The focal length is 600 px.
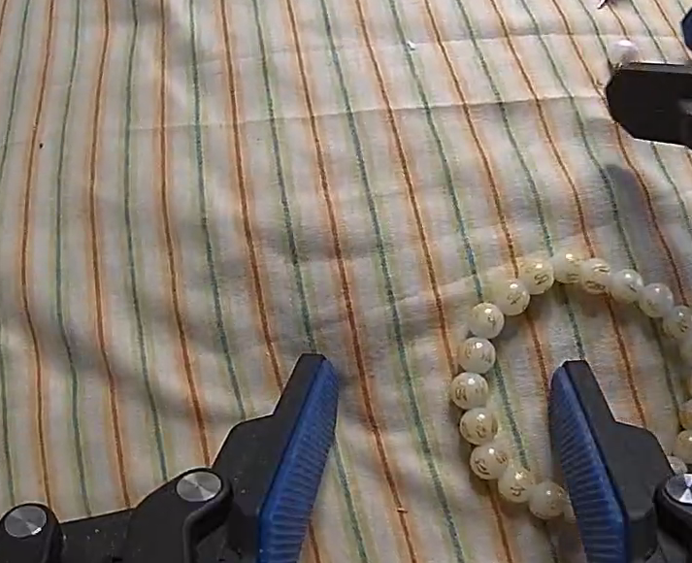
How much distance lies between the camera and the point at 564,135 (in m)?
0.14

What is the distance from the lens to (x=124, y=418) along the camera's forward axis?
4.60 inches

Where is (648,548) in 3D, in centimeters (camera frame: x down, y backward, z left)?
(3.7, -6.8, -3.9)

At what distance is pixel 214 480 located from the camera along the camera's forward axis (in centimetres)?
8.4

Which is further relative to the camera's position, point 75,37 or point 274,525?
point 75,37

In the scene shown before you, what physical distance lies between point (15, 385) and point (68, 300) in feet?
0.08

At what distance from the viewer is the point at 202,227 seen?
0.422 feet

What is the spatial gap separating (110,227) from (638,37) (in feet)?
0.49

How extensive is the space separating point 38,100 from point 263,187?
0.07 meters

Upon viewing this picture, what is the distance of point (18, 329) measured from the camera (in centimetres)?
12.2

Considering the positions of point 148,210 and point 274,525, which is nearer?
point 274,525

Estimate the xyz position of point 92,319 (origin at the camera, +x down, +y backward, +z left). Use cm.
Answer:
(0.9, -12.2, 5.5)

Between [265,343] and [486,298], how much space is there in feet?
0.15

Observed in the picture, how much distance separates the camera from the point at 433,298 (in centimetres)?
12.3

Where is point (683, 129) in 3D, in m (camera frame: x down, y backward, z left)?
(-0.030, -0.105, -0.068)

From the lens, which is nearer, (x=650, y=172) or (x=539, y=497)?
(x=539, y=497)

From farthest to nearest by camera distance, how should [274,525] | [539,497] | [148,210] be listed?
[148,210] → [539,497] → [274,525]

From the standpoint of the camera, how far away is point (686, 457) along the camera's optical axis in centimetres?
11.0

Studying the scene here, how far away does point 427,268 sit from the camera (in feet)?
0.41

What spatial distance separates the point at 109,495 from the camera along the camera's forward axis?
11.2cm

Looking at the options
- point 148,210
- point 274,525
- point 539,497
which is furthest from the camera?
point 148,210

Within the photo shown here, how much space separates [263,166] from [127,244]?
3.5 cm

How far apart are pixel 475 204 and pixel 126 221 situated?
0.08m
